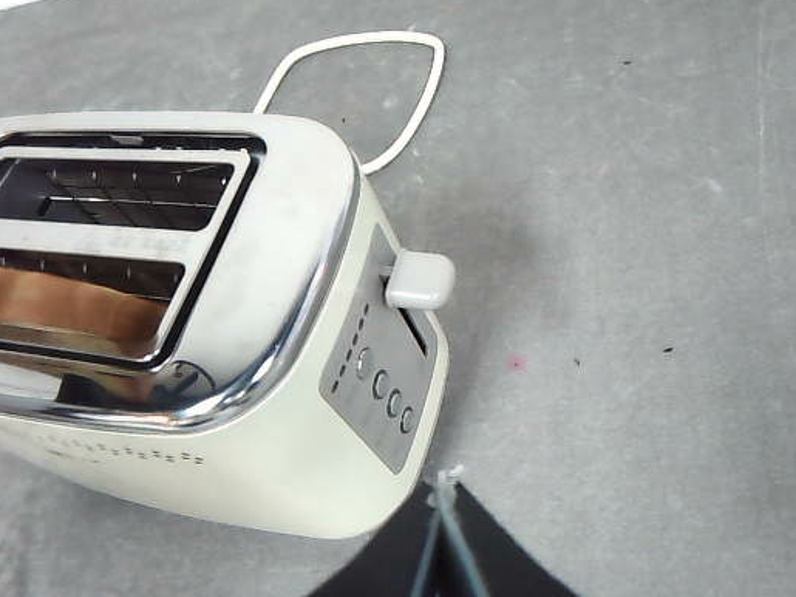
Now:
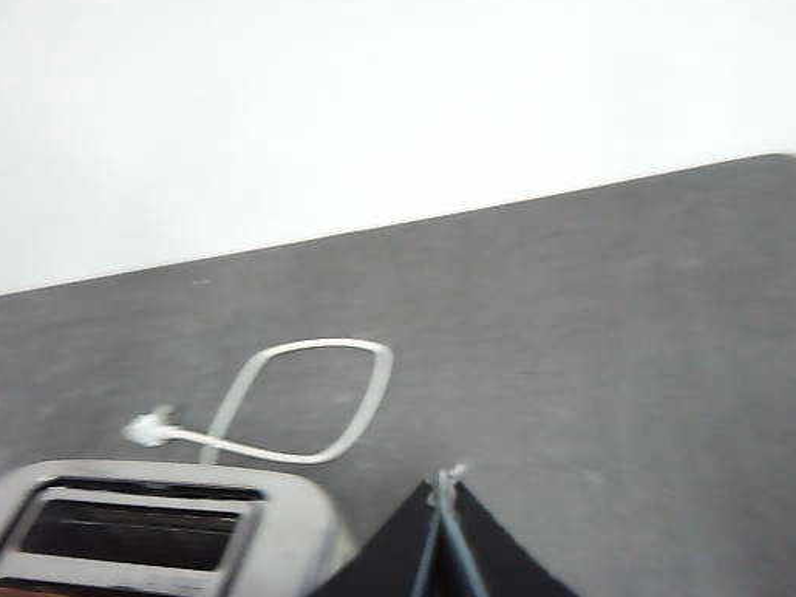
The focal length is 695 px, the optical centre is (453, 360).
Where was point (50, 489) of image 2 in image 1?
[7, 147]
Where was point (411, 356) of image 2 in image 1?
[473, 50]
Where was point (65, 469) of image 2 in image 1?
[25, 124]
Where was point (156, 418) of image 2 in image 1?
hidden
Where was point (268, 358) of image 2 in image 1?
[301, 58]
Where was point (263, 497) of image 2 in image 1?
[264, 145]
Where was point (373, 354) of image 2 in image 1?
[426, 49]
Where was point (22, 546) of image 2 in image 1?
out of view
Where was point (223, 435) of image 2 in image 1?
hidden
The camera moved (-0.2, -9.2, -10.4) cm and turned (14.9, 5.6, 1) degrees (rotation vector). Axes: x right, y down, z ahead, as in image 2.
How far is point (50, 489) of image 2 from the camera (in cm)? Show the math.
Match in image 1: (7, 147)
Lens distortion: small
Corrected for the turn = (7, 147) rotated by (-14.9, -5.6, -1) degrees = (-75, 335)
Disparity in y = 335 - 489 = -154 px
Pixels from centre = 335 - 360 = -25 px
Depth = (focal length × move down - pixels from centre × move ahead) / disparity = (695 × (-9.2) - (-25) × (-10.4)) / (-154) = (-6394 - 260) / (-154) = -6654 / (-154) = 43.2 cm
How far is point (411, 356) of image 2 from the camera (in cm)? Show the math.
Match in image 1: (473, 50)
Lens distortion: small
Corrected for the turn = (473, 50) rotated by (-14.9, -5.6, -1) degrees = (402, 248)
Disparity in y = 248 - 356 = -108 px
Pixels from centre = 248 - 360 = -112 px
Depth = (focal length × move down - pixels from centre × move ahead) / disparity = (695 × (-9.2) - (-112) × (-10.4)) / (-108) = (-6394 - 1164.8) / (-108) = -7558.8 / (-108) = 70.0 cm
